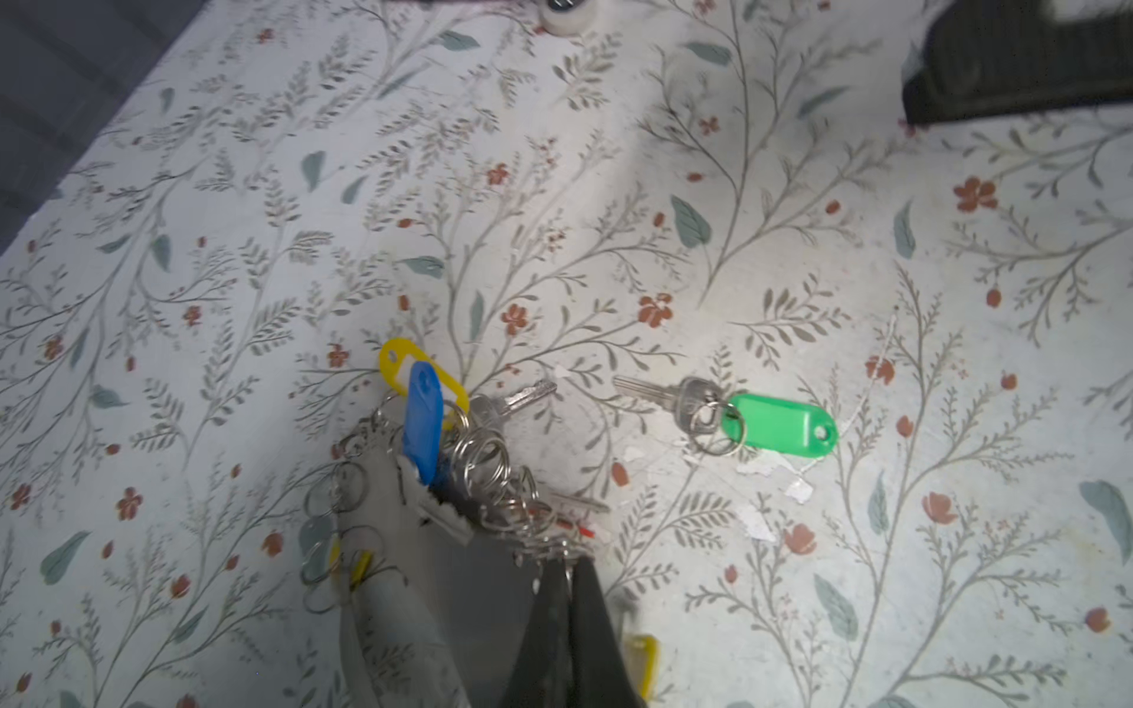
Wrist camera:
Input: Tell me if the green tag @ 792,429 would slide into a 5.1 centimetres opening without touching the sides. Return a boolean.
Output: true
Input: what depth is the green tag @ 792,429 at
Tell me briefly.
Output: Looks like 17.9 centimetres.
